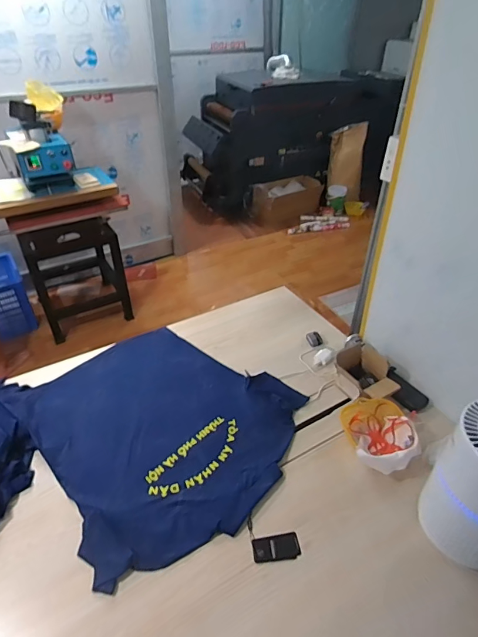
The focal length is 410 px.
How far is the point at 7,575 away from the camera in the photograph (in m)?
0.815

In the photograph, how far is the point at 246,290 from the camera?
2928 millimetres

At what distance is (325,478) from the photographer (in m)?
0.960

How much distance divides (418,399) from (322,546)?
500 mm

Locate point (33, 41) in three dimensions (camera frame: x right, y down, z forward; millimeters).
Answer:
(-1091, -1467, 2164)

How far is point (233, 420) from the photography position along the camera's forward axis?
1.115 meters

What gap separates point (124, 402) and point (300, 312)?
0.680 meters

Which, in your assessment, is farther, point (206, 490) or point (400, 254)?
point (400, 254)

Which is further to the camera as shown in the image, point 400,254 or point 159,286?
point 159,286

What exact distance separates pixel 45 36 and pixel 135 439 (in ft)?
7.440

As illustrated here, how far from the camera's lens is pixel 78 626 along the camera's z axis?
750 mm

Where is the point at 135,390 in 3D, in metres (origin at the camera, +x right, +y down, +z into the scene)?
(-0.307, 0.213, 1.209)

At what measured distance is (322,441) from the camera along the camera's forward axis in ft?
3.377

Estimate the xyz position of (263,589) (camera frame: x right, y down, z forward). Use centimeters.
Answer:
(4.9, 53.0, 79.7)

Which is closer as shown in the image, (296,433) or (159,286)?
(296,433)

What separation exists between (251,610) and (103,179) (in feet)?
6.786

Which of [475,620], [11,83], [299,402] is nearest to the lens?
[475,620]

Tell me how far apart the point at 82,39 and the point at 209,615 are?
271.6 centimetres

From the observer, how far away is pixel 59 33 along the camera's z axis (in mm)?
2199

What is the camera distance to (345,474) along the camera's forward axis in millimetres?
960

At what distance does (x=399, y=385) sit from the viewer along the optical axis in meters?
1.126

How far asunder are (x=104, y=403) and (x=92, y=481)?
248mm

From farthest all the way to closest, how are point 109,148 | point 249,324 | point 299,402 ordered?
point 109,148 > point 249,324 > point 299,402
